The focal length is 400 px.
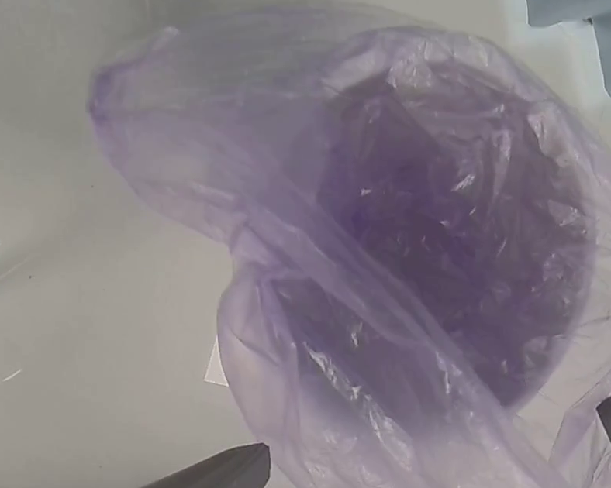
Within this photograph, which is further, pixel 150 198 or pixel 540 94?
pixel 150 198

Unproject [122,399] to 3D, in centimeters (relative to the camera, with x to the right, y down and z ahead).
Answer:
(-18.8, 14.8, 39.2)

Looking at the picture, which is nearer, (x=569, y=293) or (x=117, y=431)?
(x=569, y=293)

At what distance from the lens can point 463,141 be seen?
22.4 cm

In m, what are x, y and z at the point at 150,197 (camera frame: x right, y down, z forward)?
(-0.146, -0.042, 0.386)

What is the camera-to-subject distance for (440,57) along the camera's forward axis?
7.06 inches

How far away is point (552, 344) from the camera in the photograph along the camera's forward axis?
22.2 cm

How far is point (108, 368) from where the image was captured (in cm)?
38.8

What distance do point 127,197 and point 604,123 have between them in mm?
684

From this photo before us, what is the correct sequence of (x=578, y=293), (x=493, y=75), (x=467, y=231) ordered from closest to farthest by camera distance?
(x=493, y=75) → (x=578, y=293) → (x=467, y=231)

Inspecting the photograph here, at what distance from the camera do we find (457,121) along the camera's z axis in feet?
0.694

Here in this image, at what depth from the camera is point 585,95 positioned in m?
0.514

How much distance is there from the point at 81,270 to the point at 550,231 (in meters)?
0.398

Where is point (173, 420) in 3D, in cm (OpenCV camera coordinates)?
(-14.3, 17.6, 40.6)

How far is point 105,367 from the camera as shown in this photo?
1.270 ft

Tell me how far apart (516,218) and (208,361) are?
324 mm

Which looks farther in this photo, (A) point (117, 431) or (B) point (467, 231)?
(A) point (117, 431)

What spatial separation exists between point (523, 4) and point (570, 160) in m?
0.385

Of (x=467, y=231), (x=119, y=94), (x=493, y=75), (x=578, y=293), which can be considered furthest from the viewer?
(x=119, y=94)

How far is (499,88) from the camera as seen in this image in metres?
0.191

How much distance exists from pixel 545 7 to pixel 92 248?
1.848ft

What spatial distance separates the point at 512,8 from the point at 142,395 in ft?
2.110

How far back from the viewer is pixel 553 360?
21.7 cm
